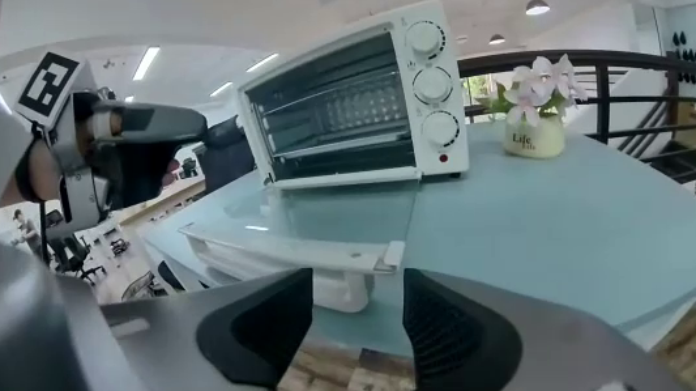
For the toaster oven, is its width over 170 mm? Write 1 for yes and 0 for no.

1

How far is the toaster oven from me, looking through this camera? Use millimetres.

538 mm

